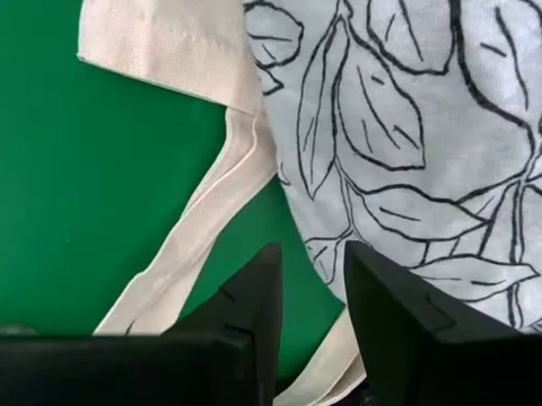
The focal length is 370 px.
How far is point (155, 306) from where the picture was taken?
209mm

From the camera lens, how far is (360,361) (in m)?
0.249

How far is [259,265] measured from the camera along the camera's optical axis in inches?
3.42

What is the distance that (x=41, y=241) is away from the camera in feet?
0.616

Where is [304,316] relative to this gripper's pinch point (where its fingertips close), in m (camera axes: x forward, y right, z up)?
(0.134, 0.010, -0.057)

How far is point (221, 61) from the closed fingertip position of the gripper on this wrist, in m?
0.110

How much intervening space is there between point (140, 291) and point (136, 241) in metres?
0.027

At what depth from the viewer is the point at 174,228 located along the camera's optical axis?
191mm

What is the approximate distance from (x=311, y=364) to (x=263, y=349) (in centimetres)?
20.5

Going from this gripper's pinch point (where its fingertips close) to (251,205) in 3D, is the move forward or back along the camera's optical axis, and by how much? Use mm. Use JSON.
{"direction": "forward", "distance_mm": 97}

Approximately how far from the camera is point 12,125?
16.7cm

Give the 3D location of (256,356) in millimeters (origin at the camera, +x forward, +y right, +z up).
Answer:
(61, -2, -26)

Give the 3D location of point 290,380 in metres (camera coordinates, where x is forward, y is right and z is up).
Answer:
(0.261, 0.014, -0.127)

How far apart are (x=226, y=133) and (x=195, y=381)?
0.163m

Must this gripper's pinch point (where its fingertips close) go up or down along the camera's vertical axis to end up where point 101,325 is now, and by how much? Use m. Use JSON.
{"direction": "down", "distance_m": 0.047}

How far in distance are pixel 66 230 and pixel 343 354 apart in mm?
190

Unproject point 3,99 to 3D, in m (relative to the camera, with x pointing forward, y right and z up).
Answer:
(0.162, -0.118, 0.046)

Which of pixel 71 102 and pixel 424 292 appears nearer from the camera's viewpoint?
pixel 424 292

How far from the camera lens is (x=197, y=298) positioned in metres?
0.220

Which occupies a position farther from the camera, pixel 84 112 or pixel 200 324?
pixel 84 112

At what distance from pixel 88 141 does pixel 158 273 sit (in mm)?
76

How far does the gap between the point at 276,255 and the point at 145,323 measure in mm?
146

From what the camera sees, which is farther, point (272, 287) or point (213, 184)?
point (213, 184)

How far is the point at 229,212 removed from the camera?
199 millimetres

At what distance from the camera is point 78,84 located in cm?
16.6
